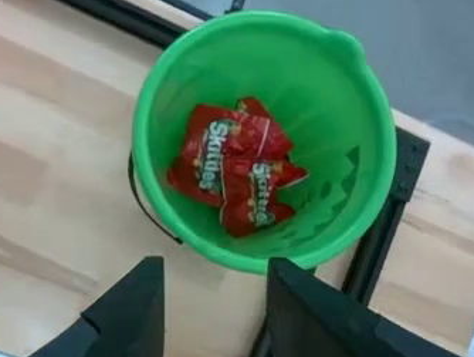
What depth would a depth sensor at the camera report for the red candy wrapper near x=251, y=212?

That's 36.9 cm.

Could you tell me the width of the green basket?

Probably around 16.5 cm.

